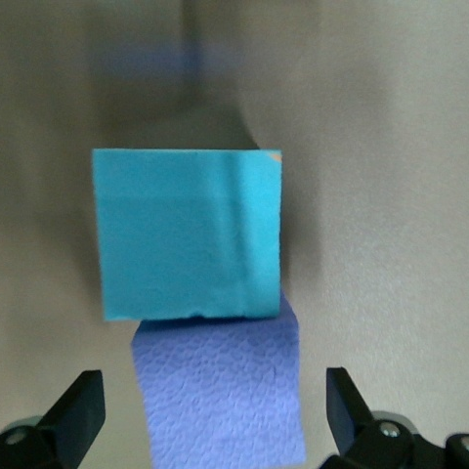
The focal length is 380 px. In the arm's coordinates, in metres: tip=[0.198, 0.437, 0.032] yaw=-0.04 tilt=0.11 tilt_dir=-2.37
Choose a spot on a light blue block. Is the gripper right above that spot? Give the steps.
Light blue block: at (190, 217)
Spot straight below the gripper: (215, 373)
Offset right in the picture ≈ -0.004 m
Offset up in the picture ≈ 0.072 m
Picture right, in the arm's axes = (cos(yaw), sin(yaw)) = (cos(-0.04), sin(-0.04)) = (0.999, -0.040)
Picture up, in the arm's axes = (-sin(yaw), cos(yaw)) = (0.040, 0.999)
Move = offset right × picture right + offset up × picture up = -0.004 × (0.999, -0.040) + 0.072 × (0.040, 0.999) = (-0.001, 0.072) m
Target = tip + move = (0.198, 0.437) + (-0.001, 0.072) = (0.197, 0.509) m
Length of the move = √((-0.001)² + 0.072²) = 0.072 m
Lined up (within 0.02 m)? 0.072 ≥ 0.02, so no
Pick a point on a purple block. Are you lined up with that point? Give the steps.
Purple block: at (220, 378)
Spot straight below the gripper: (215, 373)
Offset right in the picture ≈ 0.006 m
Offset up in the picture ≈ 0.012 m
Picture right, in the arm's axes = (cos(yaw), sin(yaw)) = (cos(-0.04), sin(-0.04)) = (0.999, -0.040)
Picture up, in the arm's axes = (-sin(yaw), cos(yaw)) = (0.040, 0.999)
Move = offset right × picture right + offset up × picture up = 0.006 × (0.999, -0.040) + 0.012 × (0.040, 0.999) = (0.006, 0.012) m
Target = tip + move = (0.198, 0.437) + (0.006, 0.012) = (0.204, 0.449) m
Length of the move = √(0.006² + 0.012²) = 0.013 m
Lined up (within 0.02 m)? 0.013 < 0.02, so yes
